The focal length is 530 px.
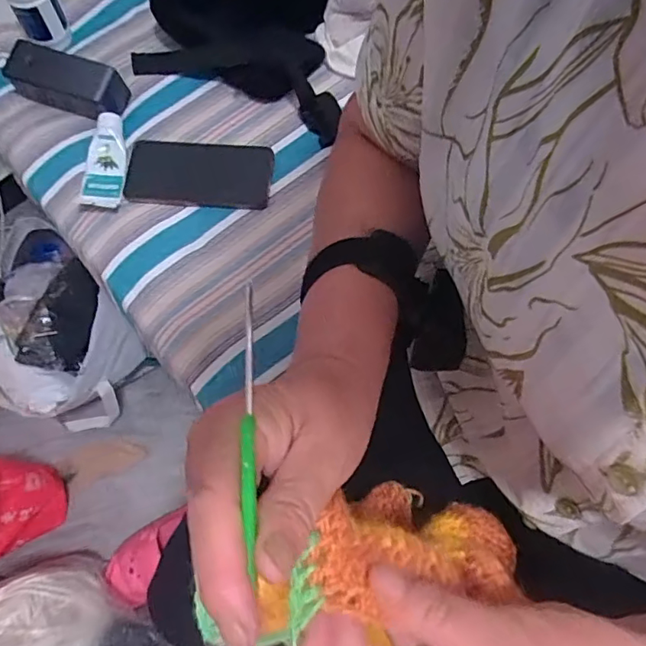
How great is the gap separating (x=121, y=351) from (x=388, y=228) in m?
0.718

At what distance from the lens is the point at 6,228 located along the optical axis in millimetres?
1285

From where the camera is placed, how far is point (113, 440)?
3.377 ft

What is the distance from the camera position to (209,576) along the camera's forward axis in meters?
0.165

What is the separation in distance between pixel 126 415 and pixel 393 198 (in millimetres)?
873

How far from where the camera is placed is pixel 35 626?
785 millimetres

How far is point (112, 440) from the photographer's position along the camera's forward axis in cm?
103.0

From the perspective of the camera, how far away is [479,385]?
359mm

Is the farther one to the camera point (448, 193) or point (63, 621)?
point (63, 621)

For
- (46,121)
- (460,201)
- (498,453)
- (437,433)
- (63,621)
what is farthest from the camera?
(63,621)

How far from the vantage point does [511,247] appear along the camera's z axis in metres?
0.219

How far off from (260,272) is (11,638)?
68.9cm

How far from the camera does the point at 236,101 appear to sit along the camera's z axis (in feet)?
2.120

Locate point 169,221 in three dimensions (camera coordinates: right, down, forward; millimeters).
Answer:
(-171, -113, 588)

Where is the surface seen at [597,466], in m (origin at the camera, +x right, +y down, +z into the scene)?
(0.114, 0.059, 0.218)

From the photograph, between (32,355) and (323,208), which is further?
(32,355)

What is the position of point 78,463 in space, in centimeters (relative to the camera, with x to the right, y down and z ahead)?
(-48.2, 27.6, 103.4)

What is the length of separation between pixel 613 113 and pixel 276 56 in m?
0.566

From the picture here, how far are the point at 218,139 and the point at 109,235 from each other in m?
0.169

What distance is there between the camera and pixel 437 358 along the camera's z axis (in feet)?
1.055

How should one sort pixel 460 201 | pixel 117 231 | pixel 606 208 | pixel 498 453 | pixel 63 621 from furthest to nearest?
pixel 63 621 → pixel 117 231 → pixel 498 453 → pixel 460 201 → pixel 606 208

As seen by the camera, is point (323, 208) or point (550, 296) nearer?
point (550, 296)

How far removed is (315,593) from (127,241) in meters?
0.482
